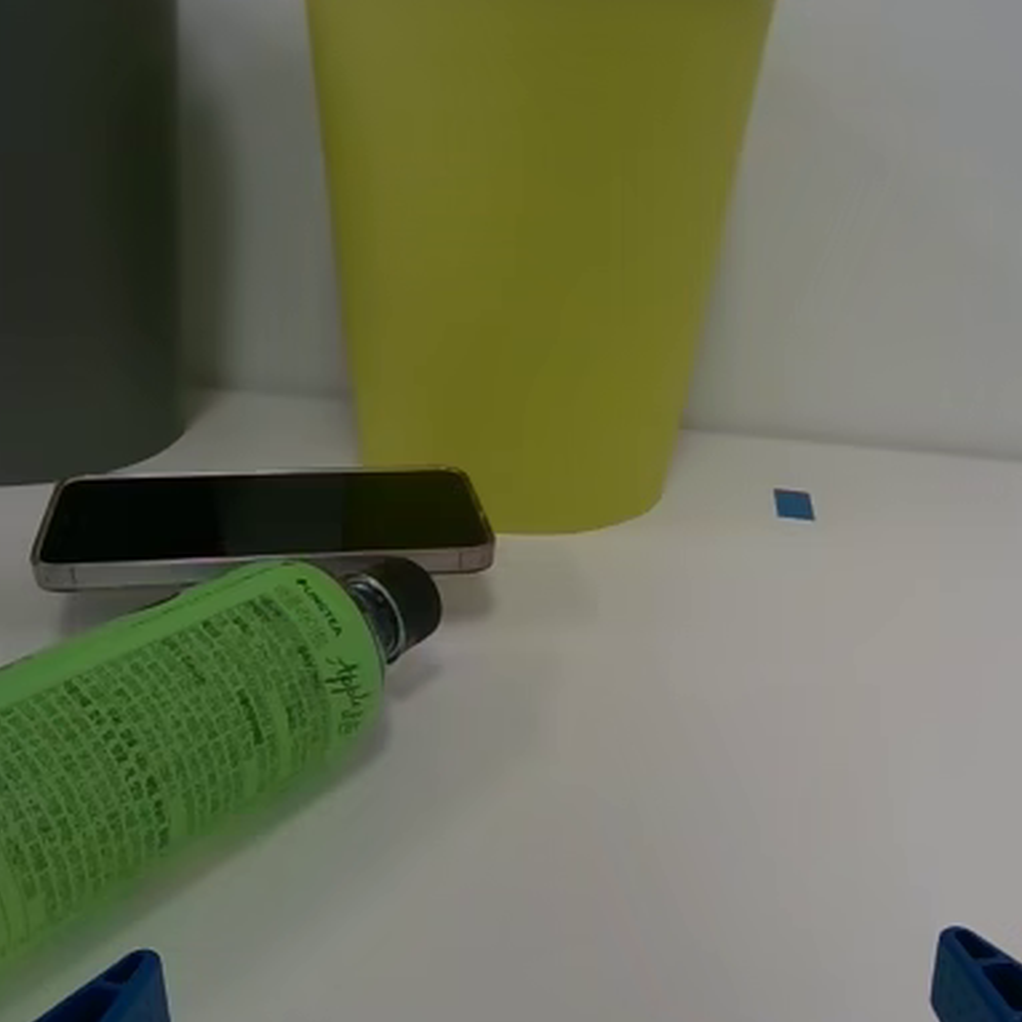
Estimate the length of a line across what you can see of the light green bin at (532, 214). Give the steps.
True size ≈ 17.0 cm
Edge pixels: (331, 219), (715, 262)
Apparent size = √((715 − 331)² + (262 − 219)²) = 386 px
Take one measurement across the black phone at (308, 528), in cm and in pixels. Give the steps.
True size ≈ 16.3 cm
Edge pixels: (35, 536), (488, 523)
Apparent size = √((488 − 35)² + (536 − 523)²) = 453 px
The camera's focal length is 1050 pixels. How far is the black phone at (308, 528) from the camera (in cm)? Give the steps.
Distance from the camera = focal length × true size ÷ apparent size = 1050 × 16.3 ÷ 453 = 37.8 cm
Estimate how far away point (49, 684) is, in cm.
24.7
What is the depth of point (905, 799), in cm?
33.7
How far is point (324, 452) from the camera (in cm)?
56.3
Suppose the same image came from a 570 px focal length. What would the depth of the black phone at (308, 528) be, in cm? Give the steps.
Distance from the camera = focal length × true size ÷ apparent size = 570 × 16.3 ÷ 453 = 20.5 cm
